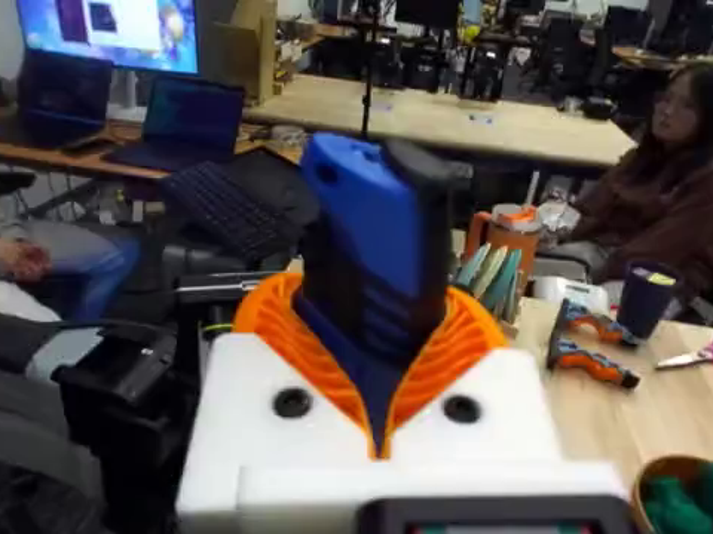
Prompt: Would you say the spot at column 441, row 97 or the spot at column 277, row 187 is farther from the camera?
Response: The spot at column 441, row 97.

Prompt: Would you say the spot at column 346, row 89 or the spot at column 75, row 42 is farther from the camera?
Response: The spot at column 346, row 89.

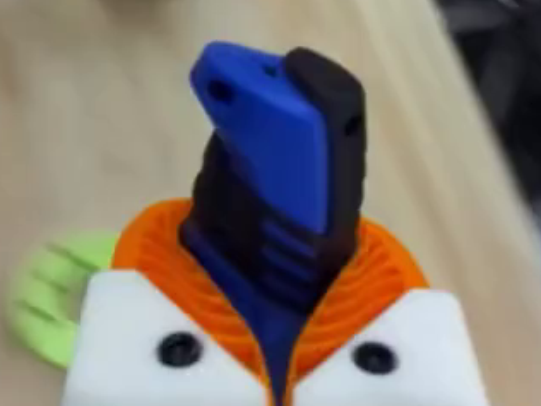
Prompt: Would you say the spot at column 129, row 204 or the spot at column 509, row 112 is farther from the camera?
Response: The spot at column 509, row 112.

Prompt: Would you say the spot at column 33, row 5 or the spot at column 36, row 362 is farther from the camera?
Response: The spot at column 33, row 5.

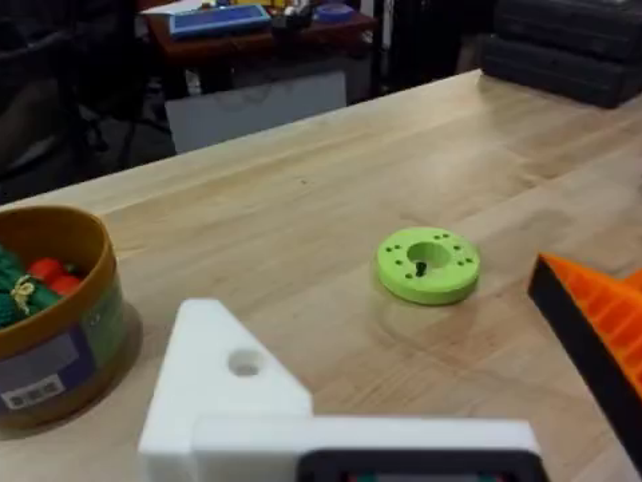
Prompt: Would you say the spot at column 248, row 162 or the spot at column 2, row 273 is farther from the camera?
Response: The spot at column 248, row 162.

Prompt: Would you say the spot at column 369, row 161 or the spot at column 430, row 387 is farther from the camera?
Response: The spot at column 369, row 161.

